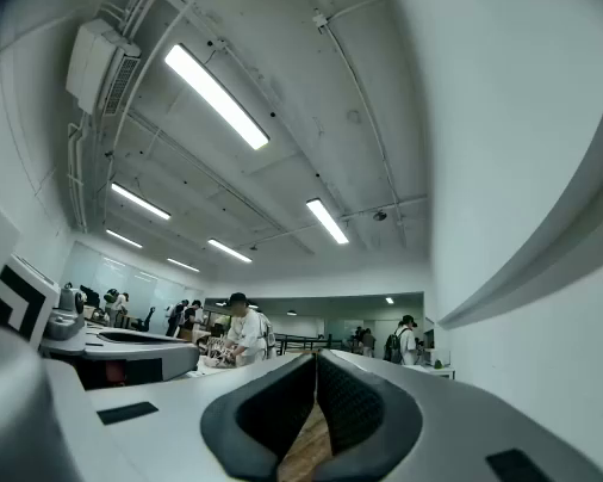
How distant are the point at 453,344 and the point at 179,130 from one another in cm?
484.6

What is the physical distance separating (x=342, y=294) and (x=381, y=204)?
2.146 metres

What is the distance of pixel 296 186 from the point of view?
2860 mm

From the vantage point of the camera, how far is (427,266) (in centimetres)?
307.4

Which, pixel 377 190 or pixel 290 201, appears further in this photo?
pixel 290 201

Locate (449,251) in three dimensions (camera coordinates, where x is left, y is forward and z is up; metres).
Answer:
(-1.436, 1.423, -0.066)

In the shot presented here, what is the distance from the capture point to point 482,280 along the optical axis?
0.707 metres

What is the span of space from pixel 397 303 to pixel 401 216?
11.494ft

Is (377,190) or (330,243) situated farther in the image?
(330,243)

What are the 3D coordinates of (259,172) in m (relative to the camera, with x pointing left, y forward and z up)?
(0.650, 2.703, 1.048)

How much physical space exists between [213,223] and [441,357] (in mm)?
5479

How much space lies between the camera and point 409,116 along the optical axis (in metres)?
1.417

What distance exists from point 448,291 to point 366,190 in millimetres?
1796

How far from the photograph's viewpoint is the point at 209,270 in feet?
20.927

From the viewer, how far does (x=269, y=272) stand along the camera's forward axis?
537.9 cm

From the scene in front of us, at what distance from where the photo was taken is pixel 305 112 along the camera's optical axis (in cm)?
177.4

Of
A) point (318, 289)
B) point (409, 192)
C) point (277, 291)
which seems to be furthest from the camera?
point (277, 291)

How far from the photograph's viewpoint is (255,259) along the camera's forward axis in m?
5.992

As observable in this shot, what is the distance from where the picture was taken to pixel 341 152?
2.130m

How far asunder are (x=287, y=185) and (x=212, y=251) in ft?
14.955

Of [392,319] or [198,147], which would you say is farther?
[392,319]

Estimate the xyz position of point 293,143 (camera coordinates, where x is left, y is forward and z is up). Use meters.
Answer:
(0.112, 2.182, 1.228)

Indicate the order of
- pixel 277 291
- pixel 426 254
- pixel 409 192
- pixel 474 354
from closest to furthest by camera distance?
1. pixel 474 354
2. pixel 409 192
3. pixel 426 254
4. pixel 277 291
